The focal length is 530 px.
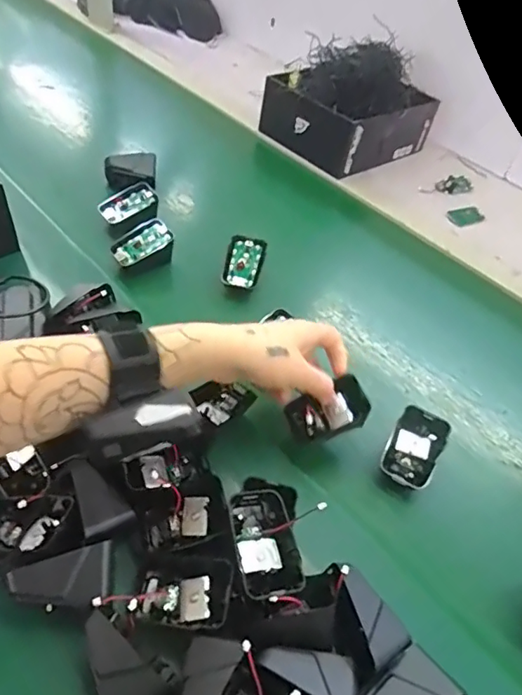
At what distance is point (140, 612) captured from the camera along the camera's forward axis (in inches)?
14.03

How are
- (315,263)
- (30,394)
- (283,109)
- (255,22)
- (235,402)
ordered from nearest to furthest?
(30,394) → (235,402) → (283,109) → (315,263) → (255,22)

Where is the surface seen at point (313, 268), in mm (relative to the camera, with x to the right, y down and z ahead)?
(102, -152, 1017)

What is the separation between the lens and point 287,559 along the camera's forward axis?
0.361 metres

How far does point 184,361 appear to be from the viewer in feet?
1.230

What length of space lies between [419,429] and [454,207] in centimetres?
48.1

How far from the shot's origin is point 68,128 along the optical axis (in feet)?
3.168

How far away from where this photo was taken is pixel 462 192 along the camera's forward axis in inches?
33.94

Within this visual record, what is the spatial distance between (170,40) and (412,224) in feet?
2.696

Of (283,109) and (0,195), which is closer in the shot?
(0,195)

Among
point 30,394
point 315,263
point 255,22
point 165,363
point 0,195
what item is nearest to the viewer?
point 30,394

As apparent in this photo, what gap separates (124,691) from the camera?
303mm

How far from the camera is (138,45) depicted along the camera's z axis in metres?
1.211

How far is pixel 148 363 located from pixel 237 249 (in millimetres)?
298

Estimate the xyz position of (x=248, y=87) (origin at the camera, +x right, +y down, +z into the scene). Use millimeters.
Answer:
(-28, -563, 1144)

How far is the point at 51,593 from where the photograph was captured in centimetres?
33.5

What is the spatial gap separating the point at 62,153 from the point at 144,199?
46.4 centimetres

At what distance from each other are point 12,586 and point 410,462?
0.322m

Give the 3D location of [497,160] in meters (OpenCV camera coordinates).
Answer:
(0.421, -0.334, 0.942)

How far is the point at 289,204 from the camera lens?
3.147ft

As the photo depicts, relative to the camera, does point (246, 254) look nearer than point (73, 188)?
Yes

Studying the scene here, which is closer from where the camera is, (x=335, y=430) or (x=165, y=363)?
(x=165, y=363)

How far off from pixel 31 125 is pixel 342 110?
0.556 m
